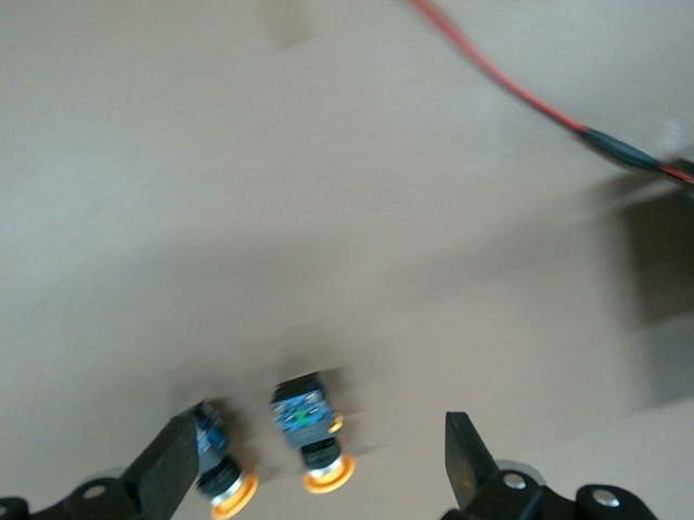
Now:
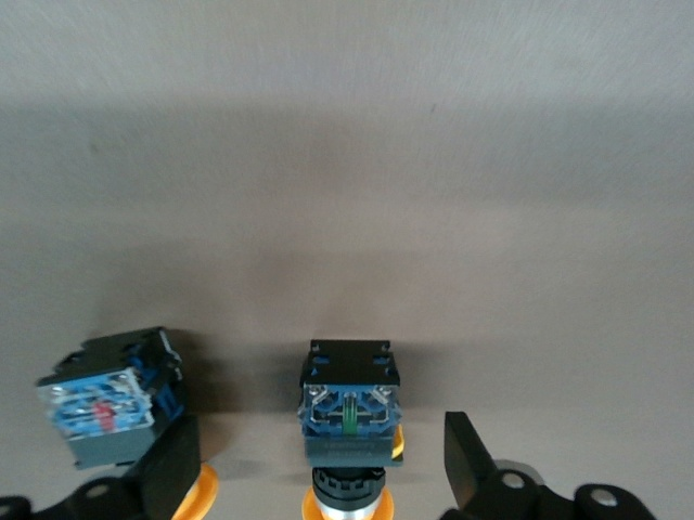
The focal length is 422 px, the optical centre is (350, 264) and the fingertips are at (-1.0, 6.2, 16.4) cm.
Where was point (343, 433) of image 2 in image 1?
[300, 424]
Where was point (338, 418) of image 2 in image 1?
[295, 417]
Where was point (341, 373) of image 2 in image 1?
[289, 393]
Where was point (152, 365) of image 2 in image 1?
[203, 419]
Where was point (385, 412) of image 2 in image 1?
[318, 406]
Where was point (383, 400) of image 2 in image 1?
[315, 400]
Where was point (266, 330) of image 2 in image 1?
[255, 386]
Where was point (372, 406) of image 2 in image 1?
[310, 405]
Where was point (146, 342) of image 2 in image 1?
[198, 408]
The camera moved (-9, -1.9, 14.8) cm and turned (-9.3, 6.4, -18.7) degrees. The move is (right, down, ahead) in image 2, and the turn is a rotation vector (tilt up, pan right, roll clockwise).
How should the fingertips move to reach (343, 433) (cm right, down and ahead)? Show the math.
Match in image 1: (300, 424)
Lens distortion: small
Corrected for the turn = (300, 424) rotated by (9.3, -6.4, 18.7) degrees = (218, 323)
Parallax in x = 218 − 343 = -125 px
Pixels from centre = 218 − 350 = -132 px
Depth = (focal length × move right − pixels from centre × move ahead) / parallax = (422 × (-9) − (-132) × 14.8) / (-125) = (-3798 − (-1953.6)) / (-125) = -1844.4 / (-125) = 14.8 cm
Right of the camera = (x − centre x) × depth / focal length = (343 − 350) × 14.8 / 422 = -0.2 cm
Down from the camera = (y − centre y) × depth / focal length = (433 − 264) × 14.8 / 422 = 5.9 cm
From the fingertips = (right, down, depth) − fingertips = (-0.2, 5.9, 14.8) − (-1.0, 6.2, 16.4) = (0.8, -0.3, -1.6) cm
Is that point where the fingertips would close? yes
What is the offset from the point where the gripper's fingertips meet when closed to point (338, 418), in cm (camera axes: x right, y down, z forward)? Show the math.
Match in image 1: (295, 417)
Lens distortion: small
Corrected for the turn = (295, 417) rotated by (9.3, -6.4, 18.7) degrees = (215, 315)
Parallax in x = 215 − 338 = -123 px
Pixels from centre = 215 − 350 = -135 px
Depth = (focal length × move right − pixels from centre × move ahead) / parallax = (422 × (-9) − (-135) × 14.8) / (-123) = (-3798 − (-1998)) / (-123) = -1800 / (-123) = 14.6 cm
Right of the camera = (x − centre x) × depth / focal length = (338 − 350) × 14.6 / 422 = -0.4 cm
Down from the camera = (y − centre y) × depth / focal length = (418 − 264) × 14.6 / 422 = 5.3 cm
From the fingertips = (right, down, depth) − fingertips = (-0.4, 5.3, 14.6) − (-1.0, 6.2, 16.4) = (0.6, -0.9, -1.8) cm
Is that point where the fingertips would close? maybe
